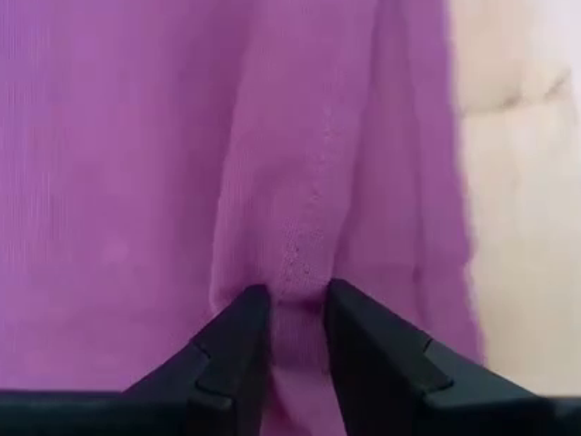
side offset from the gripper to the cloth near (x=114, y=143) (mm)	left: 50
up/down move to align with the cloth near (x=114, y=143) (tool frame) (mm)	up: 34
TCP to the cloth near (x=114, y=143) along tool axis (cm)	3.1
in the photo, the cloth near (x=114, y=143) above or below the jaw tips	above
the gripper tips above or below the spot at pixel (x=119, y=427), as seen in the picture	above
